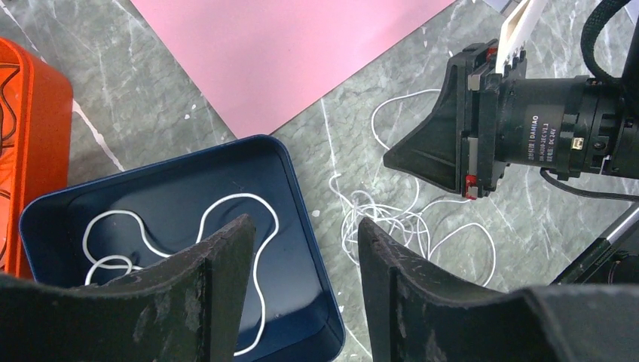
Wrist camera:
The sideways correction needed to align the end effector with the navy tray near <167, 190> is 125 mm left.
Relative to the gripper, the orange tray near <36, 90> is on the left.
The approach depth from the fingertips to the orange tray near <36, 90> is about 106 mm.
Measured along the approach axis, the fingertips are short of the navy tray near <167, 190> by 89 mm.
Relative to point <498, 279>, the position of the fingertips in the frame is higher.
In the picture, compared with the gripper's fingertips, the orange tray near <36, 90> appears higher.
